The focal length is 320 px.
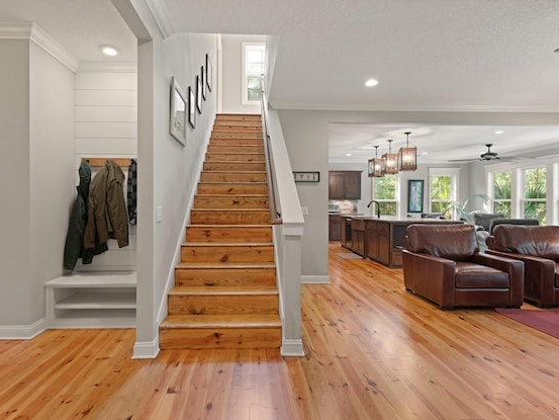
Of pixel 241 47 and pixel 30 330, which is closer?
pixel 30 330

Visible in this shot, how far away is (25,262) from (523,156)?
10457 millimetres

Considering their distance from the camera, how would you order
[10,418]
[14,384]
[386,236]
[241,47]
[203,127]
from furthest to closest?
1. [241,47]
2. [386,236]
3. [203,127]
4. [14,384]
5. [10,418]

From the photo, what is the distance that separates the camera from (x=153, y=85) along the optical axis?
236 cm

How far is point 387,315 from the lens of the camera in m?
3.42

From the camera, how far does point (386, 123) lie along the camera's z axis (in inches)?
199

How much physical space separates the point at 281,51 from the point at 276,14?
61 centimetres

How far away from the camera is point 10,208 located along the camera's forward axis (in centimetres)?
261

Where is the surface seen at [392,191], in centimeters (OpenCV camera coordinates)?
(372, -60, 1076)

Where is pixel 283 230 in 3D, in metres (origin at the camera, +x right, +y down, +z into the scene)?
(0.03, 0.16, 2.44)

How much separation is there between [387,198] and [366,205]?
75 cm

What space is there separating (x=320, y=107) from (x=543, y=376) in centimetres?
383

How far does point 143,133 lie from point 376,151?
7353 mm

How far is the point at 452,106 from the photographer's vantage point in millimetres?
4900

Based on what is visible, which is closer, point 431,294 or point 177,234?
point 177,234

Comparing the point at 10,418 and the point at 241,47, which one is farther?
the point at 241,47

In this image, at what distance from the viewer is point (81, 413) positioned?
5.61 ft

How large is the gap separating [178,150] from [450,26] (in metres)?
2.59

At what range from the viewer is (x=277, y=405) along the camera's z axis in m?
1.83

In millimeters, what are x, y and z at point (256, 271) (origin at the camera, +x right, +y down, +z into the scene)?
(-223, 577, 2968)

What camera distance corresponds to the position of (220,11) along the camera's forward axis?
2385 mm

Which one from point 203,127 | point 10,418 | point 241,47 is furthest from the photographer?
point 241,47

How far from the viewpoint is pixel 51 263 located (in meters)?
2.90
